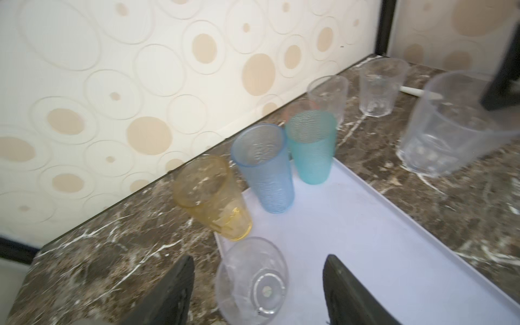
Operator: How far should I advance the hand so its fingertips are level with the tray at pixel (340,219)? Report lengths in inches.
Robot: 6.4
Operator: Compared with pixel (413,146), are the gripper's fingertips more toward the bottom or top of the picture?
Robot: bottom
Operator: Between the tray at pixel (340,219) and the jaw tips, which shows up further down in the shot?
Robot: the jaw tips
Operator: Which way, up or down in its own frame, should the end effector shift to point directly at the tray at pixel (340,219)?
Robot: down
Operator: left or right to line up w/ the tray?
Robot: right
